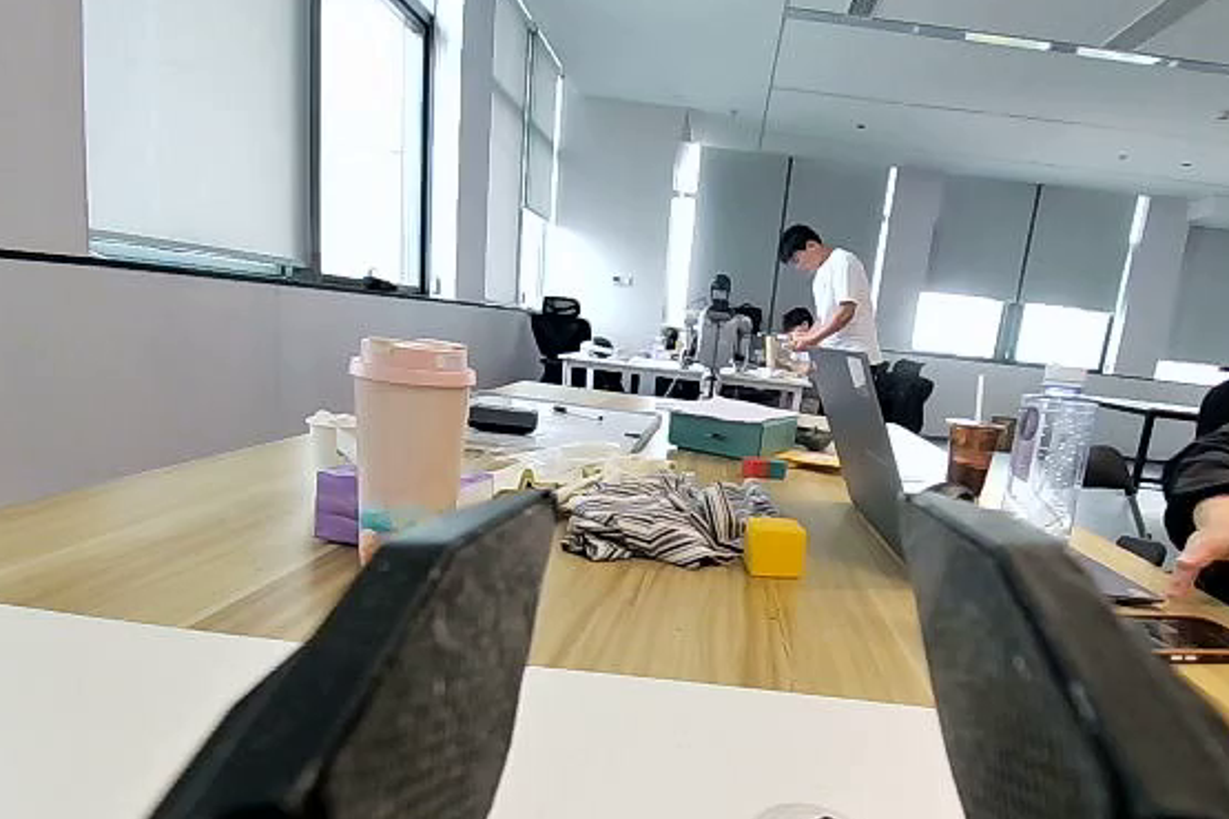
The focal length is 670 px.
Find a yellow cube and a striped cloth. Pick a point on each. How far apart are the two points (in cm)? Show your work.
Yellow cube: pixel (773, 547), depth ≈ 57.1 cm
Striped cloth: pixel (658, 519), depth ≈ 60.6 cm
Gap across the image ≈ 10.3 cm
Depth gap = 60.6 - 57.1 = 3.5 cm
Total distance = √(gap across the image² + depth gap²) = √(10.3² + 3.5²) = 10.9 cm
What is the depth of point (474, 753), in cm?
7.5
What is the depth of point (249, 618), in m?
0.408
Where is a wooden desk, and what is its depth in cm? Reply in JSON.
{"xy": [184, 552], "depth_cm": 49.3}
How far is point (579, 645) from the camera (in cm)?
42.4
